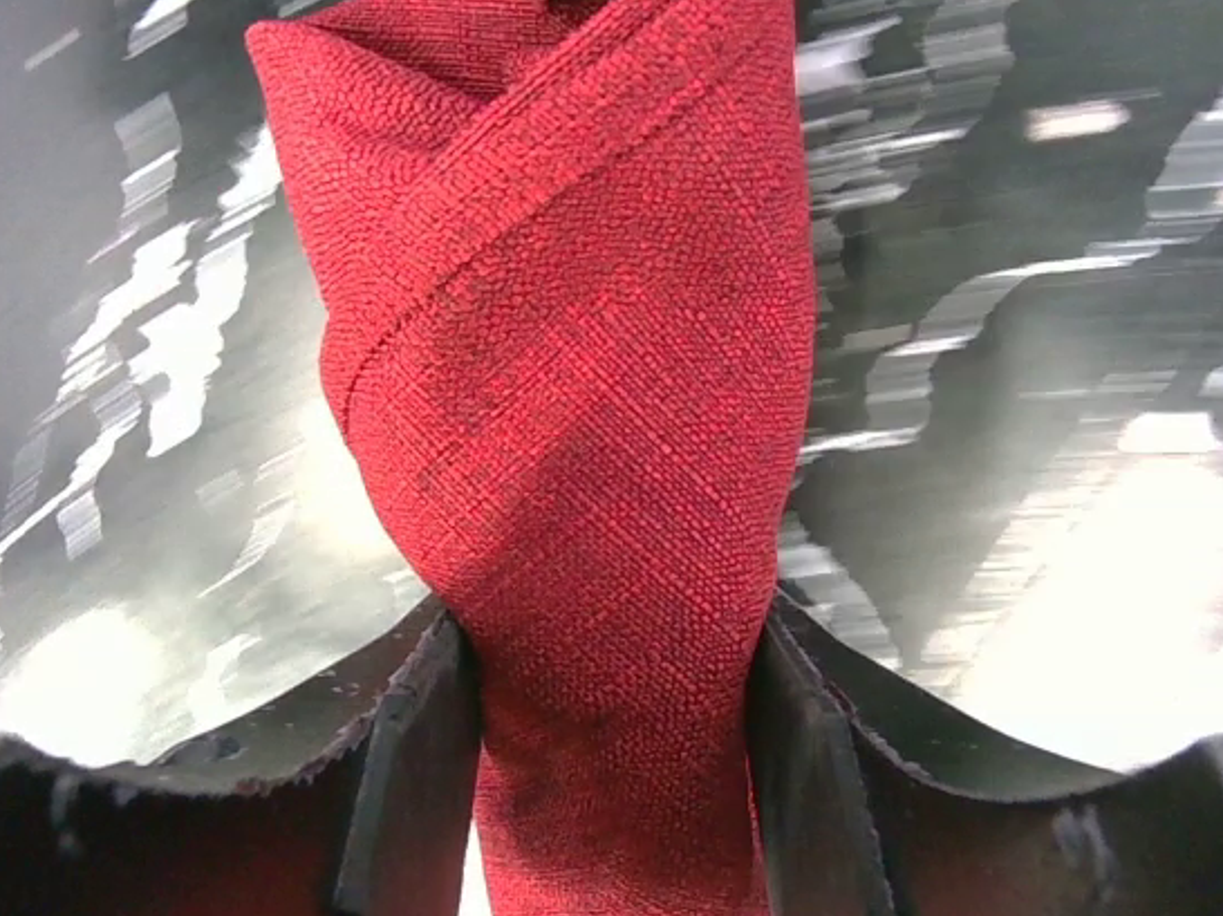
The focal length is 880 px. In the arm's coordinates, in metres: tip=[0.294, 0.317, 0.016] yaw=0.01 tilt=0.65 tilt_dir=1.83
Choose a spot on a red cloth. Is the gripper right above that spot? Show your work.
Red cloth: at (543, 160)
Spot straight below the gripper: (614, 596)
Error right in the image ≈ 0.001 m
Error up in the image ≈ 0.066 m
Image right, in the arm's axes = (cos(yaw), sin(yaw)) = (cos(0.01), sin(0.01)) = (1.000, 0.010)
Image up, in the arm's axes = (-sin(yaw), cos(yaw)) = (-0.010, 1.000)
Move = error right * image right + error up * image up = 0.001 * (1.000, 0.010) + 0.066 * (-0.010, 1.000) = (0.000, 0.066) m
Target = tip + move = (0.294, 0.317) + (0.000, 0.066) = (0.294, 0.383) m
Distance to move = sqrt(0.000^2 + 0.066^2) = 0.066 m
Lined up (within 0.02 m)? 0.066 >= 0.02, so no
